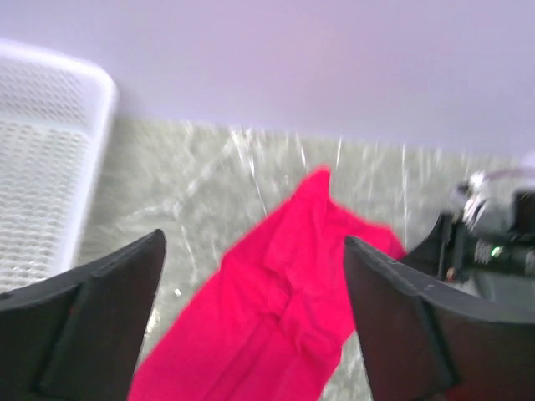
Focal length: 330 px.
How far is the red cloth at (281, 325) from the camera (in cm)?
46.5
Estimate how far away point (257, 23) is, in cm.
38.8
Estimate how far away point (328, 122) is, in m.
0.587
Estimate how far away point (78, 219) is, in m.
0.342
